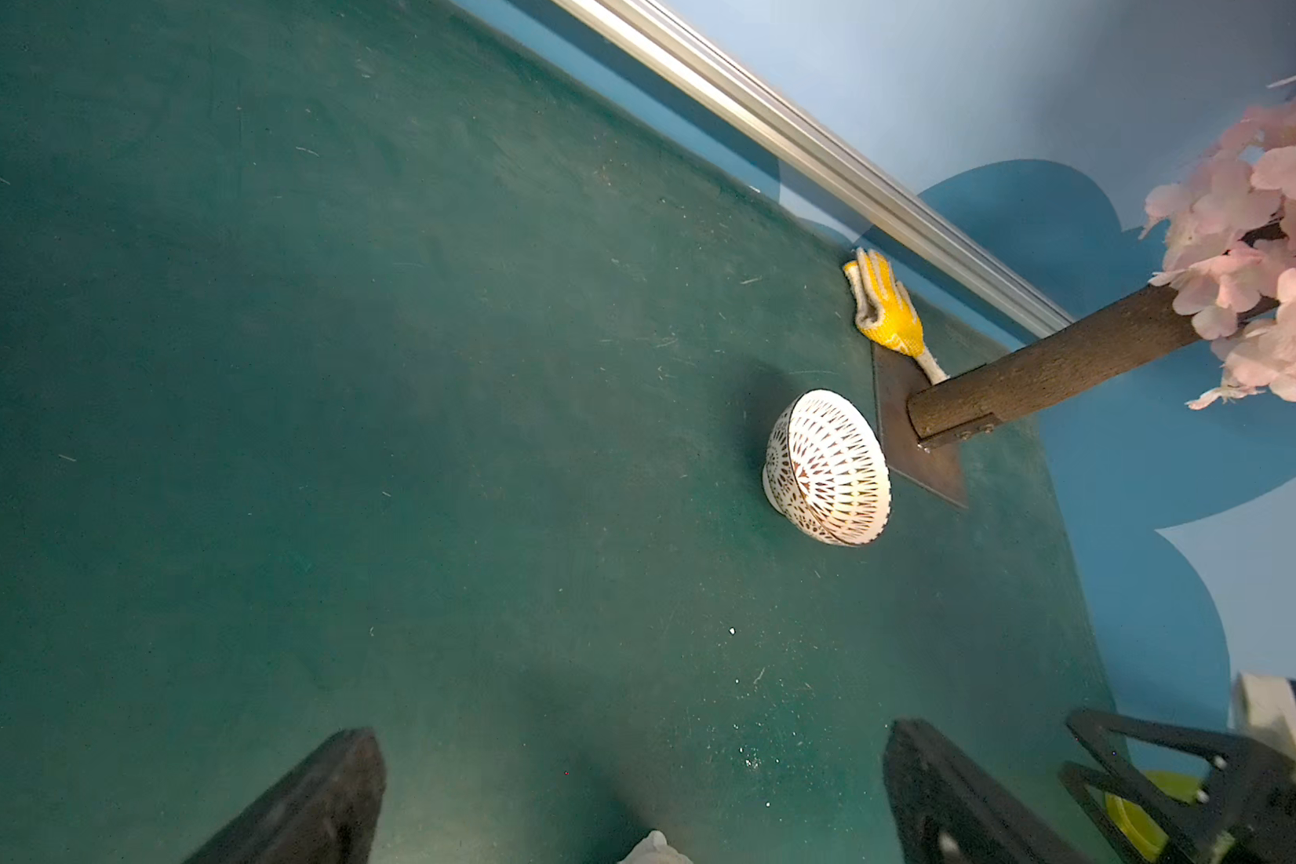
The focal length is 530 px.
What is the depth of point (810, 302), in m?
0.53
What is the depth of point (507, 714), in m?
0.27
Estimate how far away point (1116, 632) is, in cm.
65.4
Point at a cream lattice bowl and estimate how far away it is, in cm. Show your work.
Position in the image: (824, 460)
Opposite edges: (775, 424), (887, 517)
Size in pixels = √((887 - 775)² + (517 - 424)²) = 146 px
Real size ≈ 11.3 cm
Depth = focal length × real size / size in pixels = 530 × 11.3 / 146 = 41.0 cm
